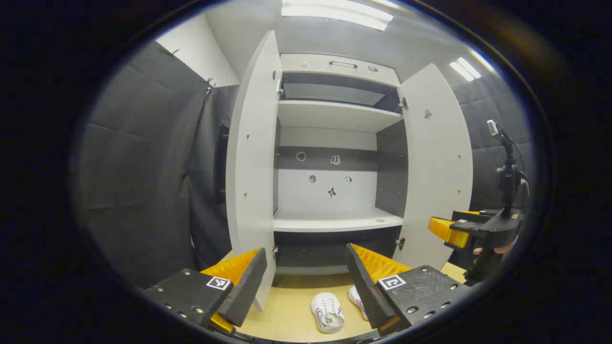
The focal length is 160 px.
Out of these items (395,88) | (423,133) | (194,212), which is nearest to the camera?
(423,133)

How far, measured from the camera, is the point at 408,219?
1.382 feet

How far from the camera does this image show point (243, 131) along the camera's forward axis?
0.19 metres

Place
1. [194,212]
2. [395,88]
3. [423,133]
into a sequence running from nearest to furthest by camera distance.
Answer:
[423,133]
[395,88]
[194,212]

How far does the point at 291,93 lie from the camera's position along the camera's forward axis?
0.67 metres

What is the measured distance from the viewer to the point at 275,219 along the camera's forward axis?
48.6cm

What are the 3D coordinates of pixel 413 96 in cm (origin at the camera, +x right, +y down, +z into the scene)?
(39.7, -32.2, 38.2)

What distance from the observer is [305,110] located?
524 millimetres

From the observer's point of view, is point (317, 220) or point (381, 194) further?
point (381, 194)

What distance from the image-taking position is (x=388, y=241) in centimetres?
50.1

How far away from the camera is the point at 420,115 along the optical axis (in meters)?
0.37

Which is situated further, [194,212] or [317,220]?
[194,212]

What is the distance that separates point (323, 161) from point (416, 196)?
42.6 centimetres

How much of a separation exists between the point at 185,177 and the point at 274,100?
66.4 centimetres

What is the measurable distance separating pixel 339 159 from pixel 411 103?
426 mm

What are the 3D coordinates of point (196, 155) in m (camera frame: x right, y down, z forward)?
(-0.587, -0.106, 0.661)

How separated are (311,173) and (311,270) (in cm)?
45.0

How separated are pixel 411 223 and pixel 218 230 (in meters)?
0.85

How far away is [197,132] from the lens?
0.68 metres

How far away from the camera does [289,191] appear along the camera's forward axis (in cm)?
66.7

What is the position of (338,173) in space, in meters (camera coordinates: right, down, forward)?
(0.148, -0.001, 0.679)

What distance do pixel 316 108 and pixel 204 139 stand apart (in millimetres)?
616

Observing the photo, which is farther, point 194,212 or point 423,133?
point 194,212
